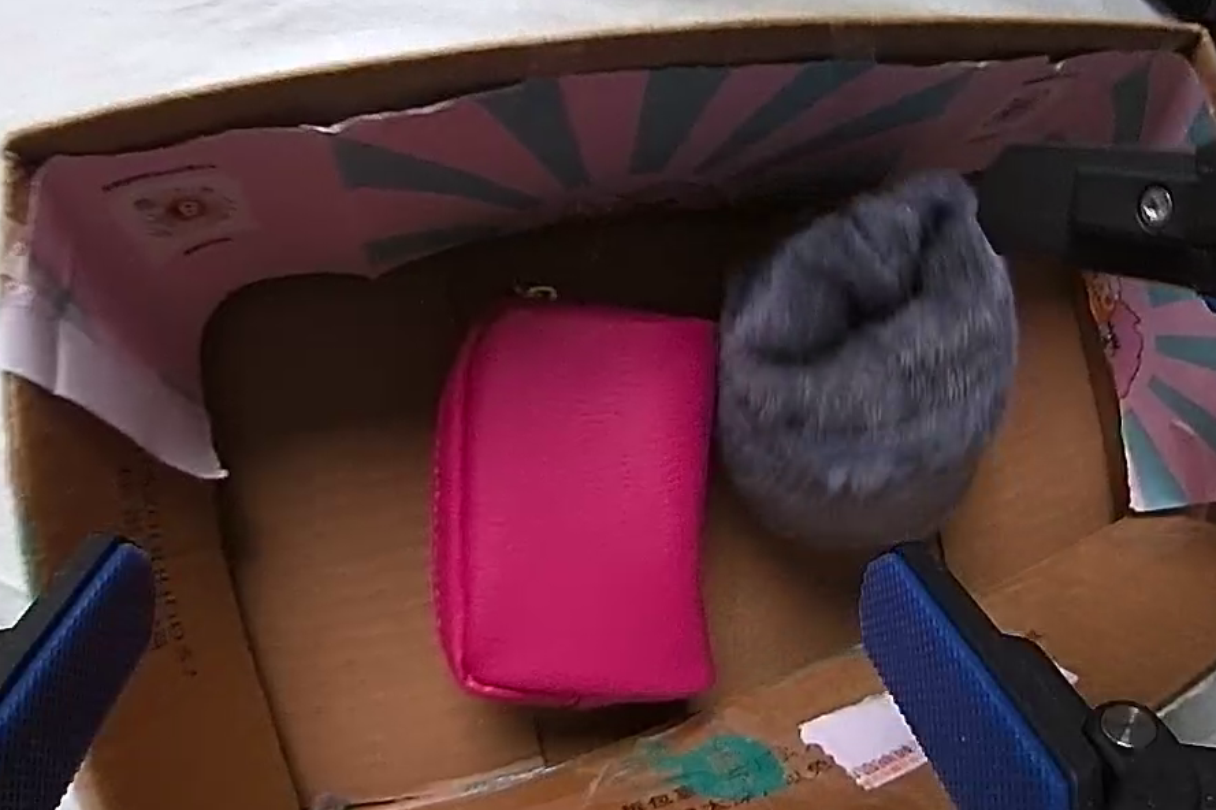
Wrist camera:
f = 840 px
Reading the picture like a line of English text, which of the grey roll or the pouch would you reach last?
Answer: the grey roll
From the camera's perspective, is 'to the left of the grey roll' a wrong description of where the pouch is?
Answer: no
